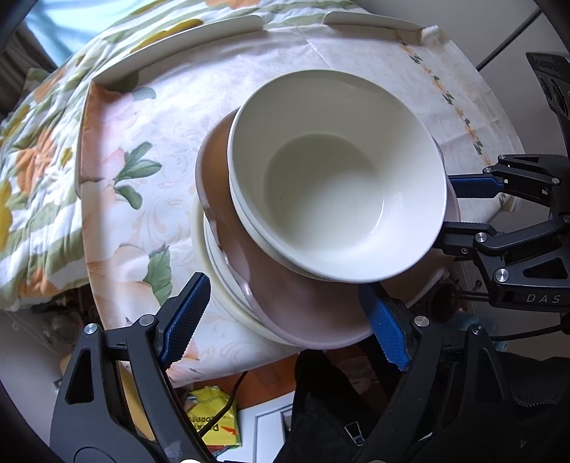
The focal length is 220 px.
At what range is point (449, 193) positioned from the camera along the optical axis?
110 mm

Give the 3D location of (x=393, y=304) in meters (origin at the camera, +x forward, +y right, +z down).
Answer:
(0.082, 0.046, 0.036)

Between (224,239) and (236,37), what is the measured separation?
29.3cm

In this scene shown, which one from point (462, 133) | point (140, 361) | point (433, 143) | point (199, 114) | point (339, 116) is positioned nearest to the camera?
point (140, 361)

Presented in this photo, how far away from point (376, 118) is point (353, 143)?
24mm

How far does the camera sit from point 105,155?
0.180 metres

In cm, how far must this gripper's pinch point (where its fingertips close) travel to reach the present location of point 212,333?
9.3

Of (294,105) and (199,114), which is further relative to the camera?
(199,114)

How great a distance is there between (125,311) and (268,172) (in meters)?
0.185

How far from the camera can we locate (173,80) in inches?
8.09

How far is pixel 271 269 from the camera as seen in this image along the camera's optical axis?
105 millimetres

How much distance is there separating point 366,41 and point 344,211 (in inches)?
12.92

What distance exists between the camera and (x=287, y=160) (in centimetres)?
12.8

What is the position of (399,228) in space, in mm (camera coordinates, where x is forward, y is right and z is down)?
(109, 61, 5)

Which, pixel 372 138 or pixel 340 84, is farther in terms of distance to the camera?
pixel 372 138

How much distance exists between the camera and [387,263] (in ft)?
0.302

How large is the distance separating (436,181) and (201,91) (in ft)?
0.793

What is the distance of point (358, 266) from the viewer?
0.099 m

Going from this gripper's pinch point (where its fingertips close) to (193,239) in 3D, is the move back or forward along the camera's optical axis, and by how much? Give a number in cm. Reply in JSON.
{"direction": "forward", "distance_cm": 4.3}

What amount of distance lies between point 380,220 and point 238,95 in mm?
192

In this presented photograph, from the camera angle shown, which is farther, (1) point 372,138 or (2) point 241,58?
(2) point 241,58

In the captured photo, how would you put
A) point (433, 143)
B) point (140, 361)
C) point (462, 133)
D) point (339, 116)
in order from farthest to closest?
point (462, 133) > point (339, 116) > point (433, 143) > point (140, 361)

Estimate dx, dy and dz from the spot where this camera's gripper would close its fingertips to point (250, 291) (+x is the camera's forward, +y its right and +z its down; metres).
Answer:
(-0.035, -0.016, -0.002)

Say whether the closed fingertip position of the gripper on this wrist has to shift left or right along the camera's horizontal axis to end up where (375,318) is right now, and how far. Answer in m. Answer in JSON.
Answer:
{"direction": "right", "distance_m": 0.040}

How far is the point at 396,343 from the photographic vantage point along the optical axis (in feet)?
0.219

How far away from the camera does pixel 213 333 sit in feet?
0.531

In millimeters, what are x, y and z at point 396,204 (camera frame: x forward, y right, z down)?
(119, 65, -9)
